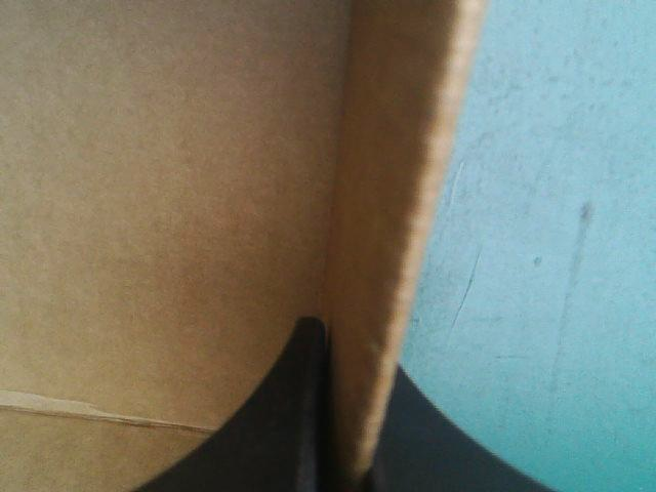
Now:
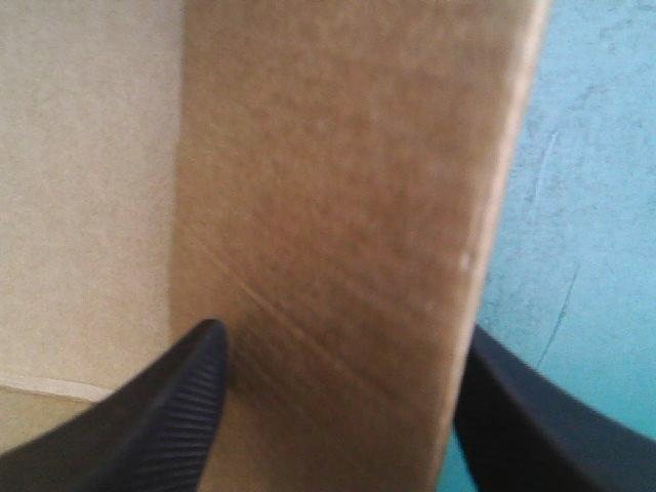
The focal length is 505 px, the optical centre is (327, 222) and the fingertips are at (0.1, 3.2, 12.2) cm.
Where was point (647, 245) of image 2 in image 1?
[524, 235]
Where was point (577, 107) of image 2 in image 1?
[475, 146]
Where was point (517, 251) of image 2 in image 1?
[440, 238]
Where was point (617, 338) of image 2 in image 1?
[507, 298]
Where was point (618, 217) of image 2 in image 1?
[504, 216]
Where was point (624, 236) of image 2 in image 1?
[509, 228]
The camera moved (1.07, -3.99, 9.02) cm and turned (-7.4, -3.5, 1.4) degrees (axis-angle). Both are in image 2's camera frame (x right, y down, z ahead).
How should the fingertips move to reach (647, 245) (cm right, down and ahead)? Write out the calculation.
Match in image 1: (524, 235)
Lens distortion: small
Without the rotation = (524, 235) rotated by (7.4, 3.5, -1.4) degrees = (561, 164)
Parallax in x = 561 - 647 = -86 px
Pixels from centre = 561 - 327 = 234 px
Depth = (focal length * move right - pixels from centre * move ahead) / parallax = (505 * 1.07 - 234 * 9.02) / (-86) = (540.35 - 2110.68) / (-86) = -1570.33 / (-86) = 18.3 cm
Right of the camera = (x - centre x) * depth / focal length = (647 - 327) * 18.3 / 505 = 11.6 cm
Down from the camera = (y - centre y) * depth / focal length = (245 - 222) * 18.3 / 505 = 0.8 cm
Offset = (right, down, depth) - fingertips = (11.6, 0.8, 18.3) - (0.1, 3.2, 12.2) = (11.5, -2.4, 6.1) cm
Between the fingers? no
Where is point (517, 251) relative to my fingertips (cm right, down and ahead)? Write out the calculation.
Match in image 1: (440, 238)
Lens distortion: small
Without the rotation = (440, 238) rotated by (7.4, 3.5, -1.4) degrees = (473, 169)
Parallax in y = 169 - 251 = -82 px
Pixels from centre = 169 - 222 = -53 px
Depth = (focal length * move down - pixels from centre * move ahead) / parallax = (505 * (-3.99) - (-53) * 9.02) / (-82) = (-2014.95 - (-478.06)) / (-82) = -1536.89 / (-82) = 18.7 cm
Right of the camera = (x - centre x) * depth / focal length = (517 - 327) * 18.7 / 505 = 7.0 cm
Down from the camera = (y - centre y) * depth / focal length = (251 - 222) * 18.7 / 505 = 1.1 cm
Offset = (right, down, depth) - fingertips = (7.0, 1.1, 18.7) - (0.1, 3.2, 12.2) = (6.9, -2.1, 6.5) cm
Between the fingers? no
